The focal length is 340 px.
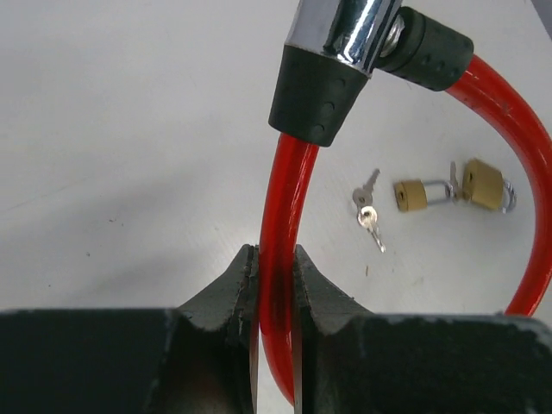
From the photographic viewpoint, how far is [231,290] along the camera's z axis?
0.092 metres

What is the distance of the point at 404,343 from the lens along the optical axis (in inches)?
1.27

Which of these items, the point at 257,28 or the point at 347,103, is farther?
the point at 257,28

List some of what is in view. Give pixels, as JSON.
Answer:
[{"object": "red cable lock", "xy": [280, 198]}]

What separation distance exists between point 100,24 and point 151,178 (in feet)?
0.415

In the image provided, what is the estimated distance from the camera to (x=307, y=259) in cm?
12.1

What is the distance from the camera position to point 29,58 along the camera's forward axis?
0.774 ft

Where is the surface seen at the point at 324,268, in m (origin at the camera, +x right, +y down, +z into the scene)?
(0.041, 0.050, 0.291)

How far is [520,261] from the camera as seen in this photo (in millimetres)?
378

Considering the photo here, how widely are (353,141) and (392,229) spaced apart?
0.093 metres

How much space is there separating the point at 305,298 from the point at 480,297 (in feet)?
1.119

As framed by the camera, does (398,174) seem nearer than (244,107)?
No

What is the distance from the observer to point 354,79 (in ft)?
0.272

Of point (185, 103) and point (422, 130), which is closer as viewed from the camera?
point (185, 103)

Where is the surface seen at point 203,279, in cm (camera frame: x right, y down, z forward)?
(-5.4, 5.2, 25.4)

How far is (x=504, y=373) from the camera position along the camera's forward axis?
0.100 ft

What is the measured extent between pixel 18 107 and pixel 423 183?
0.350m

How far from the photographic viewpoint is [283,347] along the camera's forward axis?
13.0 cm
